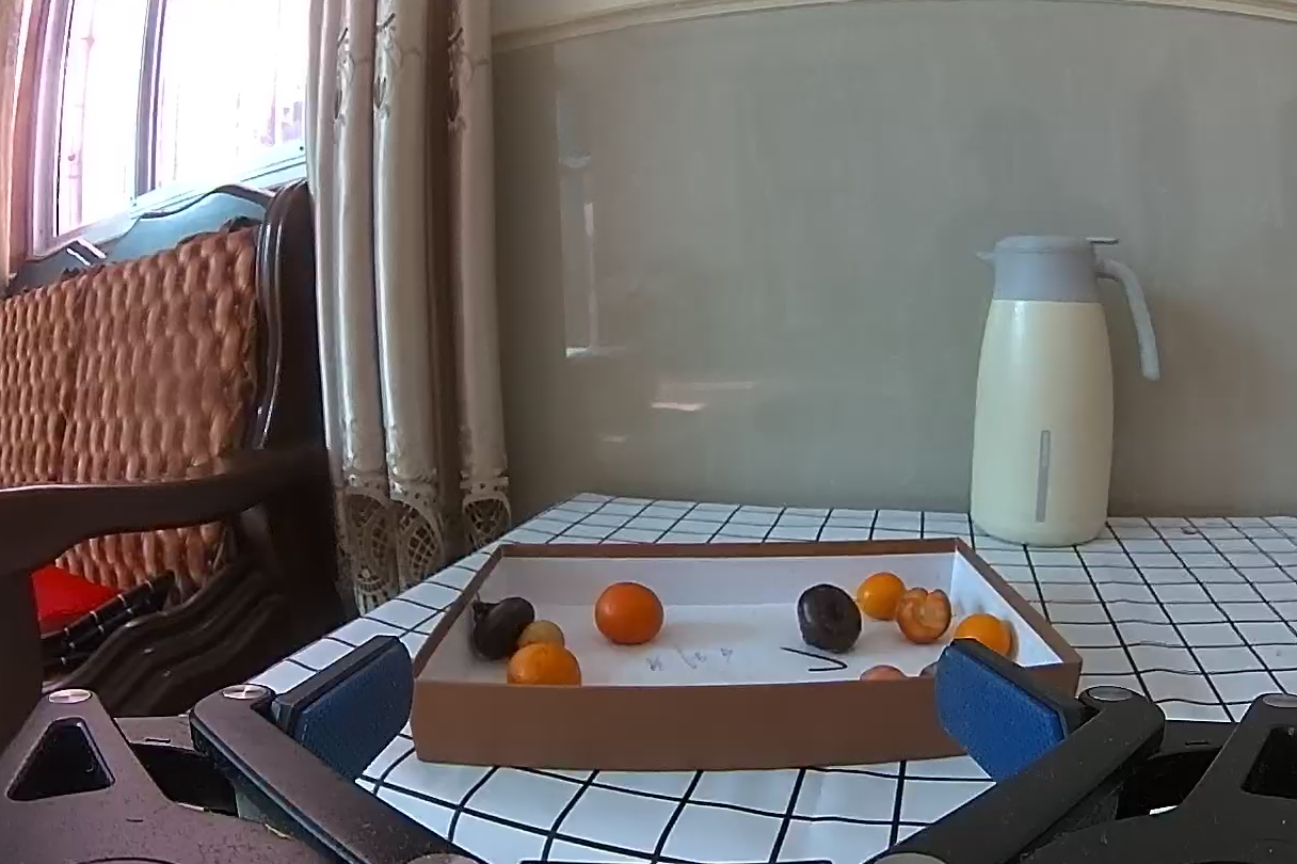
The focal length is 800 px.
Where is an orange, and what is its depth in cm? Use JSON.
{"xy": [626, 612], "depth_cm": 49.0}
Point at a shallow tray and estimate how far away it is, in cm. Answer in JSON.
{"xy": [727, 690], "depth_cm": 34.9}
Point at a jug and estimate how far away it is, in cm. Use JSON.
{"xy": [1041, 401], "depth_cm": 63.6}
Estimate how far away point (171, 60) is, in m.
1.247
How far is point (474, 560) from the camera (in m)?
0.676
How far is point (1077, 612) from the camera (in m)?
0.516
